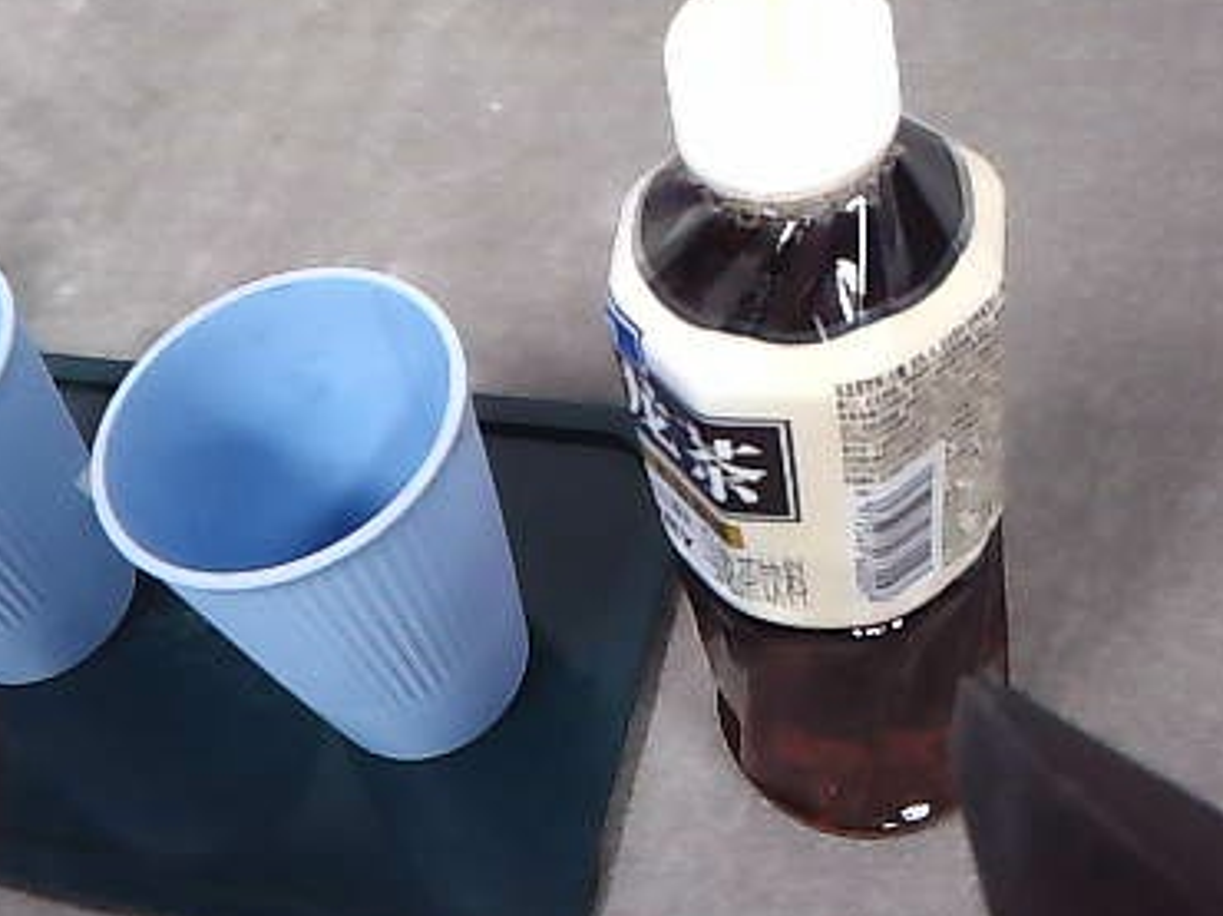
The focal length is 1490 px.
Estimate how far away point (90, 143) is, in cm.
56.9
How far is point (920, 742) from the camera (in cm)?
30.7
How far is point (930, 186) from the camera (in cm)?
21.5
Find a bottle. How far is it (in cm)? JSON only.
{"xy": [804, 262], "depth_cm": 21.0}
